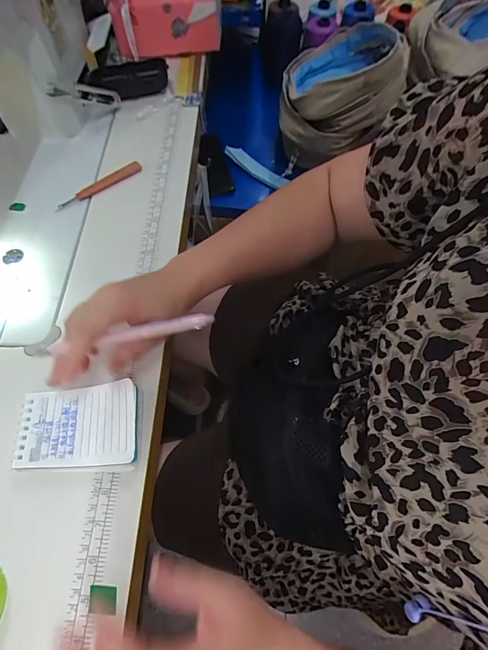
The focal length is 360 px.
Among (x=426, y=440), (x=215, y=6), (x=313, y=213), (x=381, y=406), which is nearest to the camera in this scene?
(x=426, y=440)

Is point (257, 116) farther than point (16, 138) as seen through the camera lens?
Yes

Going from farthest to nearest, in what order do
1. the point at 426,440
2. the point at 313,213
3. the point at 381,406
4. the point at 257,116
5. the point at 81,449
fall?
the point at 257,116 > the point at 313,213 > the point at 81,449 > the point at 381,406 > the point at 426,440

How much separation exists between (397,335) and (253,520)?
0.946 ft

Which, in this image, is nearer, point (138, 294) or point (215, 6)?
point (138, 294)

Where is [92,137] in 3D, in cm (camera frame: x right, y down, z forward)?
(-22.6, -27.3, 55.4)

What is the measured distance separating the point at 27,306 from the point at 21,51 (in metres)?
0.285

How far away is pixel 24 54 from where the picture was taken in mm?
428

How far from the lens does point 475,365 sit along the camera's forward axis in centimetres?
21.6

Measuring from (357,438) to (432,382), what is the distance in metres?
0.081

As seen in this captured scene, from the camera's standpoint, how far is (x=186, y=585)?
20.4 centimetres

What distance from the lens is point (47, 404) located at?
0.312 metres

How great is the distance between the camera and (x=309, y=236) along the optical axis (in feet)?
1.345

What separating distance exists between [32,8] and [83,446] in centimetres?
47.2

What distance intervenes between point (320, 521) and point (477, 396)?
0.641 feet

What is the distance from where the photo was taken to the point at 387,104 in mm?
612

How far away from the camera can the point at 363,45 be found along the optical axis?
0.705 meters

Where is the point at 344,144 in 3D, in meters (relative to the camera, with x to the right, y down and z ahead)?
(0.167, -0.299, 0.653)

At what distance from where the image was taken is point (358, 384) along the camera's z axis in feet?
1.032

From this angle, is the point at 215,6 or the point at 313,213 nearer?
the point at 313,213

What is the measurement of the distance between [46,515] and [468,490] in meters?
0.309

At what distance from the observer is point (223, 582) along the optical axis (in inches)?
8.41

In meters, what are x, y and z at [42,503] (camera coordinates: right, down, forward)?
(-0.172, 0.153, 0.281)
